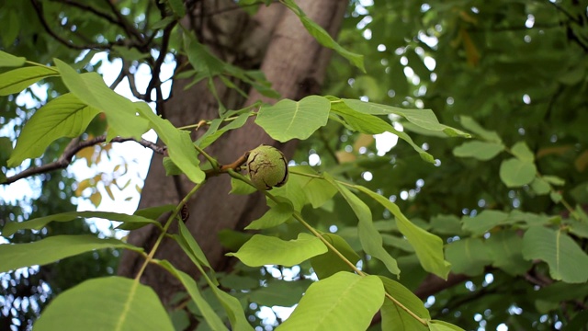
Question: Say how far the green leaf at (407, 114) is from the green walnut at (267, 167). Use centimetres. Roughly is fine.
Answer: About 16 cm

Question: Of the spot at (582, 274) and the spot at (254, 176), which has the smaller depth?
Answer: The spot at (254, 176)

Question: Please report the distance between the lens and the green walnut. Use centimetres. Roughly is fine.
Answer: About 101 cm

Question: Tell me the distance from the viewpoint to the spot at (359, 282). Use centimetres. Roughly is fine.
Answer: About 95 cm

Question: How far is the green leaf at (407, 114) from where the picture was taken? Use centimetres. Roughly is fine.
Answer: About 103 cm

